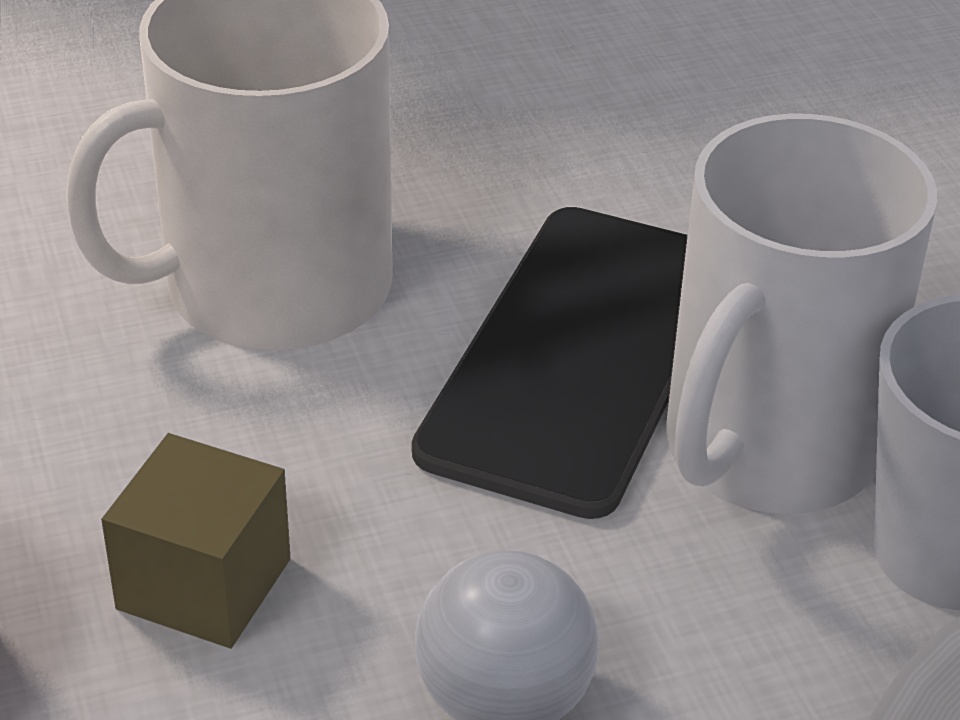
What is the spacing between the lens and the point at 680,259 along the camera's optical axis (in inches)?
29.60

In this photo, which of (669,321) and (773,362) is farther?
(669,321)

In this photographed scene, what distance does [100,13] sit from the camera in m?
0.892

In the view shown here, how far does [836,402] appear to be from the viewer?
2.066ft

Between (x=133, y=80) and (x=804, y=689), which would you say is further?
(x=133, y=80)

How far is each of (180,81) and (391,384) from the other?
5.31 inches

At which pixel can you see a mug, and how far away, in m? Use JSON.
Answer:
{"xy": [792, 307], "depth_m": 0.603}

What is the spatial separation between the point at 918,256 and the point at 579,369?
0.470 ft

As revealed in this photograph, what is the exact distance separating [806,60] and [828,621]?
0.332 m

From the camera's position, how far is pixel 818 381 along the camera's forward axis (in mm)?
622

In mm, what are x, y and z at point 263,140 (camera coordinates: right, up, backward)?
(-73, 74, -658)

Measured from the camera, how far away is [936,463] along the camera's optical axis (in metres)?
0.585

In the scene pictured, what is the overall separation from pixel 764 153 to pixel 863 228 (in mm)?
44

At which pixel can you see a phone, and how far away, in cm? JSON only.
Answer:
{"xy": [565, 368], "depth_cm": 70.3}

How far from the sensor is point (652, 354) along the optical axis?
0.710 m

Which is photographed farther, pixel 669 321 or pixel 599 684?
pixel 669 321

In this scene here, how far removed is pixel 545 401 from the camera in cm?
69.0

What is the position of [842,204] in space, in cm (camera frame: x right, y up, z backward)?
(12.3, 5.3, -66.1)

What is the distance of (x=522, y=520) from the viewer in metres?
0.658
